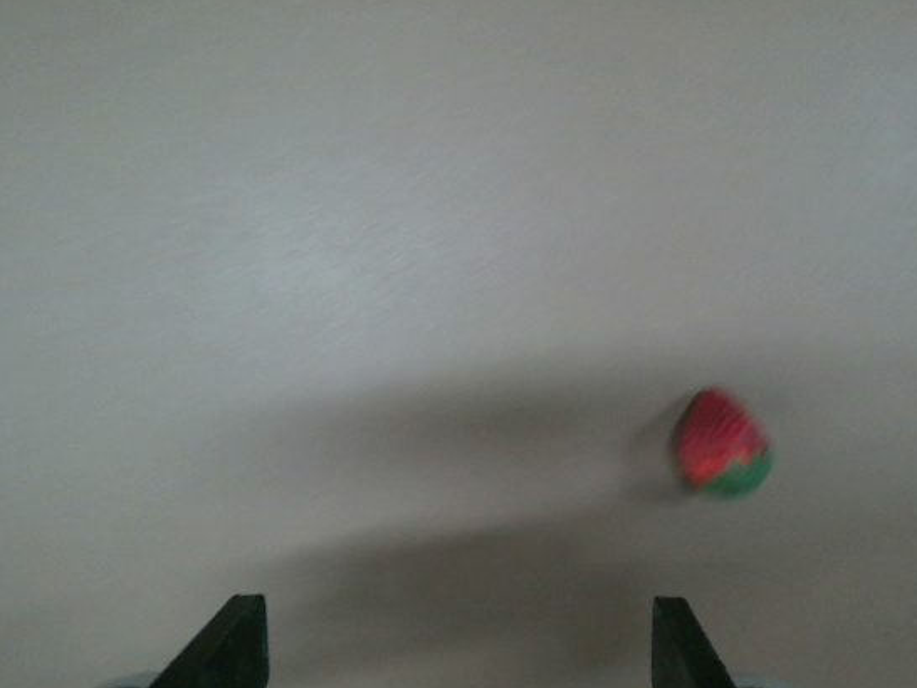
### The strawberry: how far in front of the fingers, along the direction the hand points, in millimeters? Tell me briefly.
67 mm along the approach axis.

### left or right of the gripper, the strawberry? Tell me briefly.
Right for the strawberry.

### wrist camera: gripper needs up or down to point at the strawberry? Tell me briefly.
Direction: up.

